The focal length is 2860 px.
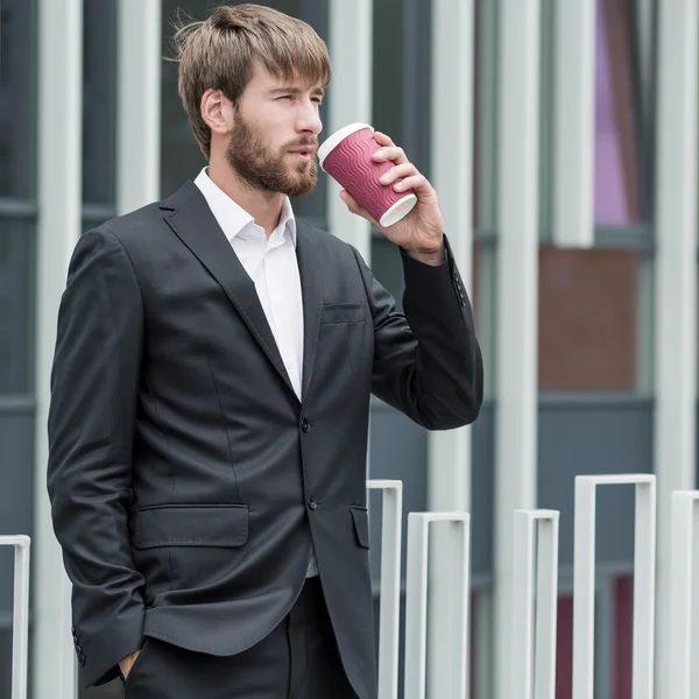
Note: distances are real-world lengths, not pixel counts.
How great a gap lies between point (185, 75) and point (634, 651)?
4.89 feet

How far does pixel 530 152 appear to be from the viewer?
19.2m

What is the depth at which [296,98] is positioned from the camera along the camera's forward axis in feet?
13.7

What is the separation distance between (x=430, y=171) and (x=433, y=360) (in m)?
14.8

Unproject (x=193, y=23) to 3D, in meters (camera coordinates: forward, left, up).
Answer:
(4.58, 0.25, 0.52)

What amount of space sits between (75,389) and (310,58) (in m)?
0.60

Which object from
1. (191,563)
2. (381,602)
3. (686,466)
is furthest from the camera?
(686,466)

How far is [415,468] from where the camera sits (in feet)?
61.5

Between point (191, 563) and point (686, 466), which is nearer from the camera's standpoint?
point (191, 563)

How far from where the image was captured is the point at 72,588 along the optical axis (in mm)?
4051

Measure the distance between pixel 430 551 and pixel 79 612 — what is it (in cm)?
1448

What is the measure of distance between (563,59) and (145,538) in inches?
624

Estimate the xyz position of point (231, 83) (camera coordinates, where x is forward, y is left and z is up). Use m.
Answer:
(4.20, 0.17, 0.39)

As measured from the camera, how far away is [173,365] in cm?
402

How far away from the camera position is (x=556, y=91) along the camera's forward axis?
64.4 ft

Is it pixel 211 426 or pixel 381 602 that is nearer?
pixel 211 426

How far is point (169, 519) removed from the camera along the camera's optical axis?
3.99 meters

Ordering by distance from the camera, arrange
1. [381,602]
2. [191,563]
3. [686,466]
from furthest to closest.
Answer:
1. [686,466]
2. [381,602]
3. [191,563]

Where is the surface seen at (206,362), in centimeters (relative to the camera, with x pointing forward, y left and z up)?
(403, 20, -2)

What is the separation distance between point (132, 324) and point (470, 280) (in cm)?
1529

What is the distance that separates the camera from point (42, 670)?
15797 millimetres

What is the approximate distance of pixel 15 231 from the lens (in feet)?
53.8
